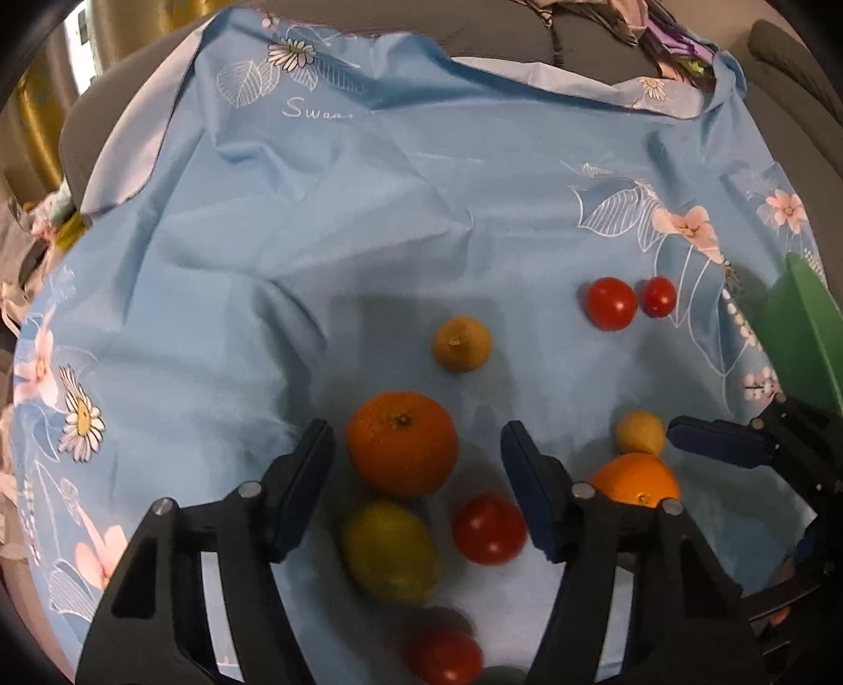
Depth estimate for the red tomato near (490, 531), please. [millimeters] About 99 millimeters from the camera.
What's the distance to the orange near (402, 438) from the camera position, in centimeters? The orange near (402, 438) sits about 10 centimeters away.
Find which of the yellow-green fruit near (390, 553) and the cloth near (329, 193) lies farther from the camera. the cloth
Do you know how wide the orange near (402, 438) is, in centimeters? Looks like 4 centimeters.
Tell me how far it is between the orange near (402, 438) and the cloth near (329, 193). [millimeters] About 151 millimeters, straight-line.
